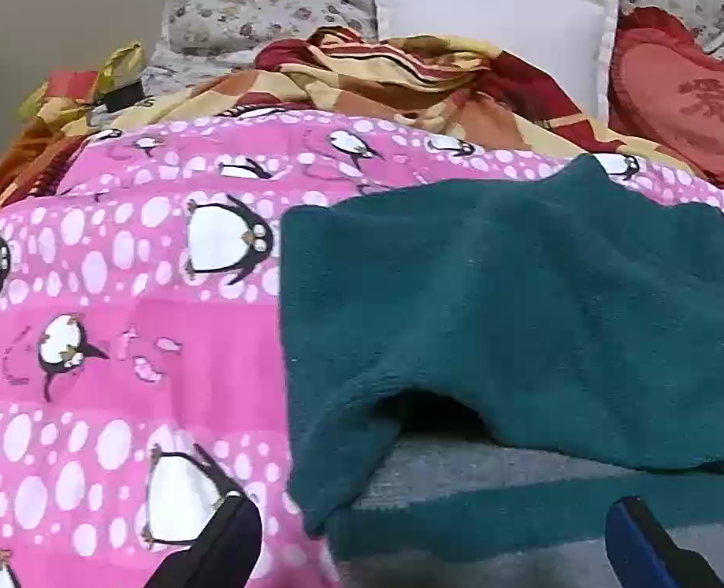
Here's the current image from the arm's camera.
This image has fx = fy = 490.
The photo places the surface at x=161, y=471 at a depth of 18.8 cm.
Relative to the camera, the surface at x=547, y=478 sits at a depth of 17.4 cm.
The distance between the lens and the surface at x=369, y=564 is 14.5 cm.
Going straight from the surface at x=656, y=12 to the surface at x=677, y=79 covers 15.6 cm.
The z-distance from the camera to the surface at x=677, y=79 is 65.3 cm.
Between the surface at x=270, y=400 and the surface at x=656, y=12, the lens is nearest to the surface at x=270, y=400.
The surface at x=370, y=287 is at a depth of 21.3 cm.
